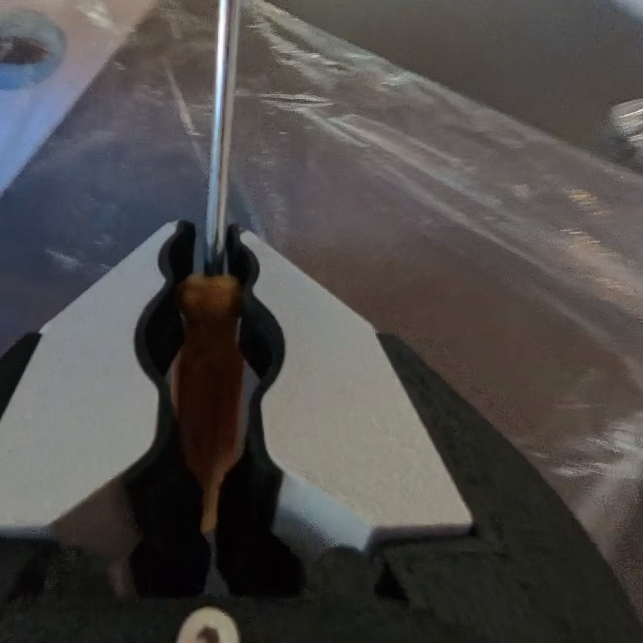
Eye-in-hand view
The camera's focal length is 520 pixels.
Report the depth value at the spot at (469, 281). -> The z-distance from the camera to the spot at (469, 281) is 18.7 centimeters.
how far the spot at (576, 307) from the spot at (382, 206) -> The estimated distance from the spot at (382, 206) to the spot at (576, 307) is 7.1 centimeters.
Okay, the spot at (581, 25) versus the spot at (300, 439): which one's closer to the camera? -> For the spot at (581, 25) versus the spot at (300, 439), closer to the camera is the spot at (300, 439).
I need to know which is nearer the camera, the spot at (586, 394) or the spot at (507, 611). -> Of the spot at (586, 394) and the spot at (507, 611), the camera is closer to the spot at (507, 611).
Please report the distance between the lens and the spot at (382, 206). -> The distance between the lens and the spot at (382, 206) is 18.9 centimeters.
